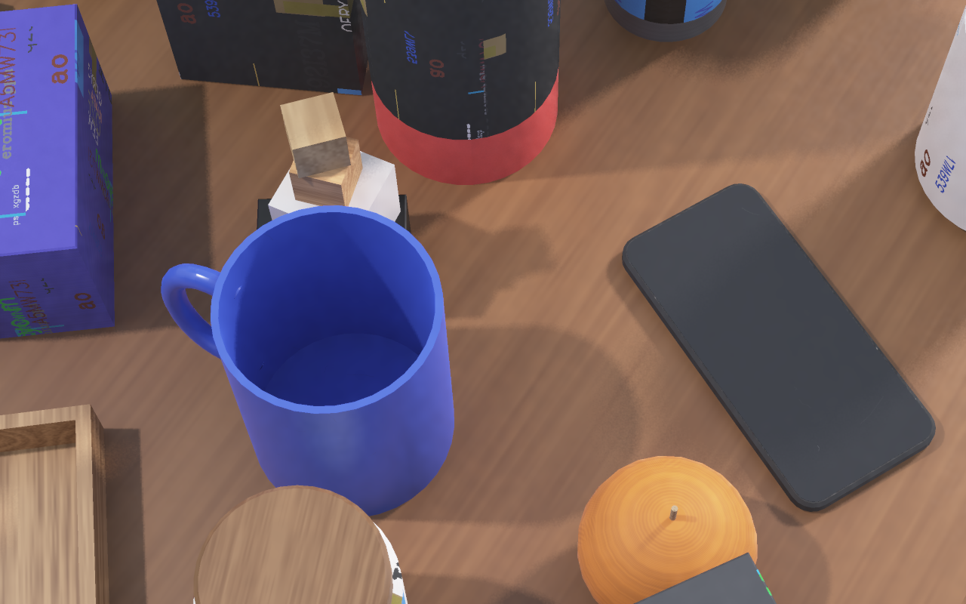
1. camera to point 936,215 distance pls
Use centimeters. Answer in JSON.
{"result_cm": 81.9}
2. Estimate the camera's range to the cube located at 315,134. Use centimeters. Answer in JSON.
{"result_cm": 70.2}
3. How far does the camera sit from the phone located at 778,346 (centimeters)? Answer in JSON.
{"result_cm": 78.1}
4. Along the viewing direction, how far away is the mug located at 329,345 (centimeters)? Answer in JSON.
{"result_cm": 79.1}
5. Depth reading at point 206,207 (centimeters)? Answer in JSON.
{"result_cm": 83.0}
6. Which is farther out, point 192,44 or point 352,592? Answer in JSON.
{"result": "point 192,44"}
7. the camera and point 26,74 less than 53 cm apart? Answer in JSON.
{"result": false}
